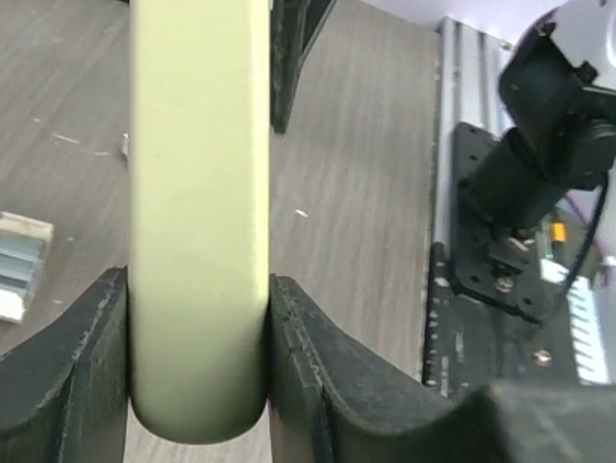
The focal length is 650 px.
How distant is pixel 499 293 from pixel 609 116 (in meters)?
0.134

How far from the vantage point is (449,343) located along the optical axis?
441 millimetres

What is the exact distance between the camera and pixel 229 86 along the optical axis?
12.4 centimetres

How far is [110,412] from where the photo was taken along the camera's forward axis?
107 millimetres

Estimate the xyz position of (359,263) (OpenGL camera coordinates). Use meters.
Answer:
(0.033, -0.021, -0.455)

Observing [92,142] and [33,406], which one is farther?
[92,142]

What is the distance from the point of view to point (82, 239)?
14.72 inches

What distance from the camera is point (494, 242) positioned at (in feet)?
1.673

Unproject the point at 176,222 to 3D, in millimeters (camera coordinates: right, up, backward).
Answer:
(-25, 2, -123)

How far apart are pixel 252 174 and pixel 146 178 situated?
2.0 centimetres

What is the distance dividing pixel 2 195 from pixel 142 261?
290 mm

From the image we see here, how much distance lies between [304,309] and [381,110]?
49.3 centimetres

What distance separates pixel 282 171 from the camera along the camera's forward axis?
1.588 feet

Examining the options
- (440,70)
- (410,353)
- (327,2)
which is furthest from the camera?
(440,70)

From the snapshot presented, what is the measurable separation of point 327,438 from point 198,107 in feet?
0.239

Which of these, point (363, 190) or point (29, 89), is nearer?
point (29, 89)

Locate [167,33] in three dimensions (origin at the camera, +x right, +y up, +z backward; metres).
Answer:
(-0.027, 0.038, -0.123)

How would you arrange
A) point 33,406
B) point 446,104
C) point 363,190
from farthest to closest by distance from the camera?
point 446,104
point 363,190
point 33,406

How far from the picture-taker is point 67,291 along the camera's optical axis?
13.70 inches

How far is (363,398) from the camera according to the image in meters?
0.078

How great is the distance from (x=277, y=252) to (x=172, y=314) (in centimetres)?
30.8

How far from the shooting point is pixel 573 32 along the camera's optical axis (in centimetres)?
43.5

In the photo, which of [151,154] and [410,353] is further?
[410,353]
